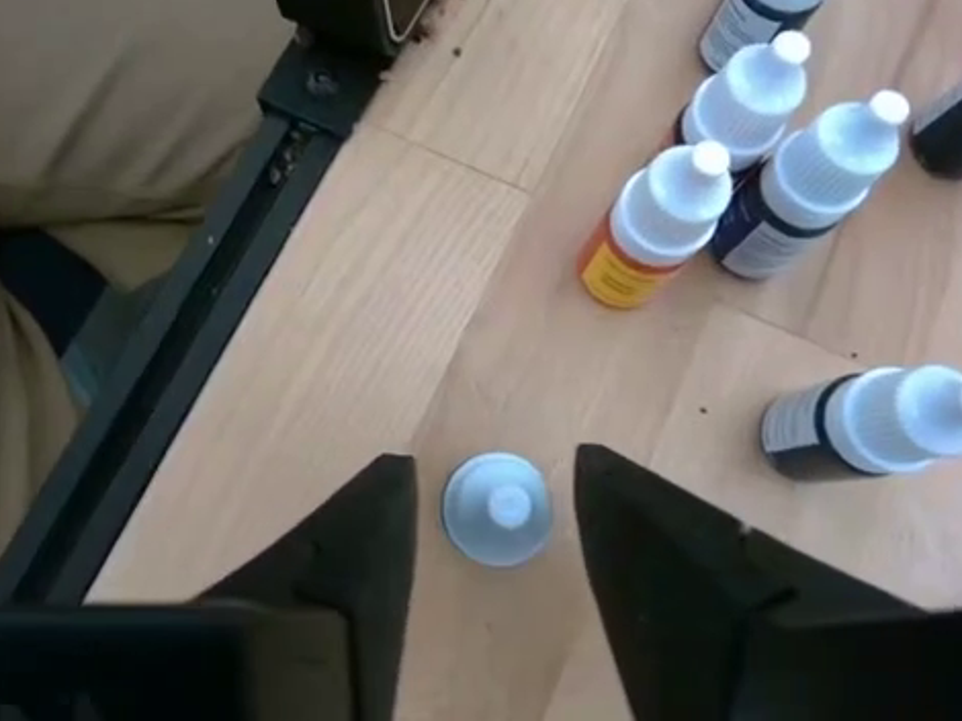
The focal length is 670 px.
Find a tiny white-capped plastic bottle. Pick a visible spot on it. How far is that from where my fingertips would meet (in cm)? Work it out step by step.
Where the fingertips would meet: at (497, 470), depth: about 10.9 cm
Tiny white-capped plastic bottle: at (877, 422), depth: about 10.7 cm
Ahead = object depth - fingertip depth = 10.7 - 10.9 = -0.2 cm
Right of the fingertips: about 6.1 cm
Down from the fingertips: about -0.8 cm
Distance = sqrt(ahead^2 + right^2 + down^2) = sqrt((-0.2)^2 + 6.1^2 + (-0.8)^2) = 6.2 cm
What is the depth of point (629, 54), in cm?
16.2
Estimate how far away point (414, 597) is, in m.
0.132
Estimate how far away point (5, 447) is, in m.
0.349
